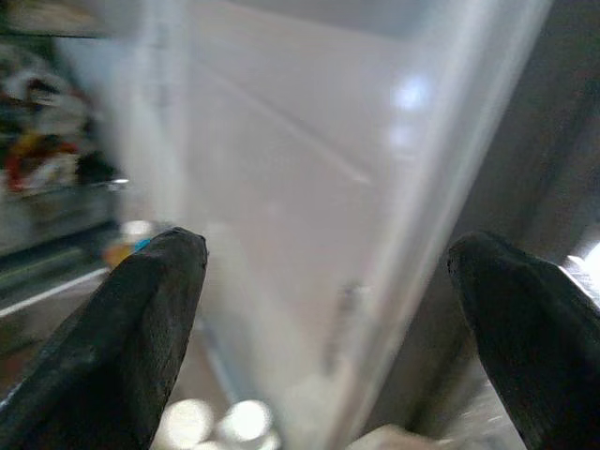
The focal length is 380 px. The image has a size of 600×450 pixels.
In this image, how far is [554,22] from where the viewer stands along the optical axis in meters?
0.15

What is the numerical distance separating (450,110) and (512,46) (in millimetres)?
37

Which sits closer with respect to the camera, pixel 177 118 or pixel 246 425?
pixel 246 425

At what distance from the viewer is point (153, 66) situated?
1.790 ft

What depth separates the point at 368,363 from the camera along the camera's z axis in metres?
0.25

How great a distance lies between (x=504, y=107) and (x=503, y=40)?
0.089 feet

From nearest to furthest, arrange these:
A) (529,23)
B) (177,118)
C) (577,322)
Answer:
(577,322) → (529,23) → (177,118)

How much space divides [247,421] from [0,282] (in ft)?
1.68

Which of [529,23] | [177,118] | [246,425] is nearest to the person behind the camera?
[529,23]

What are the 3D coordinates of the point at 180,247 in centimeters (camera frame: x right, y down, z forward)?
(-2.7, 0.6, 8.6)

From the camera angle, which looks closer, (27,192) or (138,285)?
(138,285)

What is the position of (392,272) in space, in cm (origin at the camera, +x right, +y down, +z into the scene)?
(5.6, 3.1, 22.8)

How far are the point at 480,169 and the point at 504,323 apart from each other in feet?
0.39

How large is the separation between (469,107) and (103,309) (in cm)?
17.3

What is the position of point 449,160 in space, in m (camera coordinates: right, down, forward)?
(0.075, -0.030, 0.187)

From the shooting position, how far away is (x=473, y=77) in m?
0.17

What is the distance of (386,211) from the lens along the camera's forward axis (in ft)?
0.74

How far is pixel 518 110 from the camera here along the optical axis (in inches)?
6.43

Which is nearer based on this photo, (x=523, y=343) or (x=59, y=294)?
(x=523, y=343)

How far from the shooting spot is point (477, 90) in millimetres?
171

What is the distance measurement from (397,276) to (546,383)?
157 millimetres

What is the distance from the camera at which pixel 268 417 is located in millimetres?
373

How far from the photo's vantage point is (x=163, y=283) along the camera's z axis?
0.233 ft
